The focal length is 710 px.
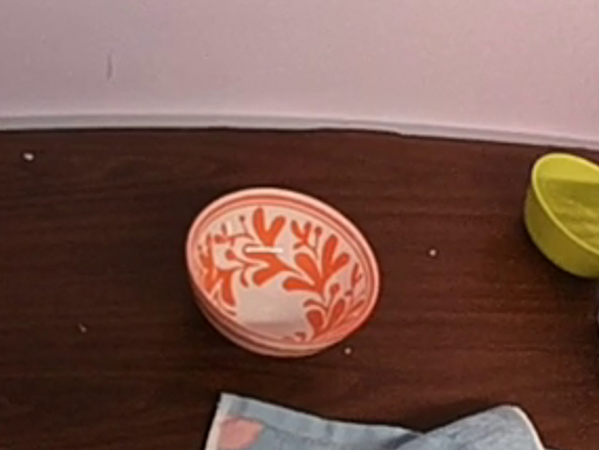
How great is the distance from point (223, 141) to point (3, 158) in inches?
6.76

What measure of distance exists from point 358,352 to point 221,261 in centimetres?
10.5

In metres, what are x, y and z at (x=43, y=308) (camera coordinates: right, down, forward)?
(-0.157, 0.050, 0.412)

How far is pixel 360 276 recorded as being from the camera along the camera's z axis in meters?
0.428

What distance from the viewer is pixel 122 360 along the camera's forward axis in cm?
40.3

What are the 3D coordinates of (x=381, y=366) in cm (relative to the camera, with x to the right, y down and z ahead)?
(5.4, 9.0, 44.7)

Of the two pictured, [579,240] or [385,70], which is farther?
[385,70]

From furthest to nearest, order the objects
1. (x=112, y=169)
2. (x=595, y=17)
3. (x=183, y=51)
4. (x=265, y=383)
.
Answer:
(x=595, y=17), (x=183, y=51), (x=112, y=169), (x=265, y=383)

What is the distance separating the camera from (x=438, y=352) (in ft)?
1.536

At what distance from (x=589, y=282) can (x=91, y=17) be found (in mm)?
446

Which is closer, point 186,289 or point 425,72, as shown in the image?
point 186,289

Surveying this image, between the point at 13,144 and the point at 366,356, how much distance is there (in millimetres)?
302

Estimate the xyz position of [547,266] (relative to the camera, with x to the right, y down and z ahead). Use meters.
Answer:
(0.203, 0.030, 0.557)

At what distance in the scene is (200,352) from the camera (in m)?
0.420

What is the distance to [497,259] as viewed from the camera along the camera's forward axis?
1.787ft

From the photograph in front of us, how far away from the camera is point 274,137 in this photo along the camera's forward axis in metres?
0.576

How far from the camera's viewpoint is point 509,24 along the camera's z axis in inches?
23.23

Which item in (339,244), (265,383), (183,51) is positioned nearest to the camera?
(265,383)

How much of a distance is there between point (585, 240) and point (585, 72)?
190 millimetres

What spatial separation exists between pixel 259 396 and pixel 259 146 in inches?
8.86

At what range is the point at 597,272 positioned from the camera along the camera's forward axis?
20.72 inches

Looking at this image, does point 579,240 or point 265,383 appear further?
point 579,240

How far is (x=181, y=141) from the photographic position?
545 mm
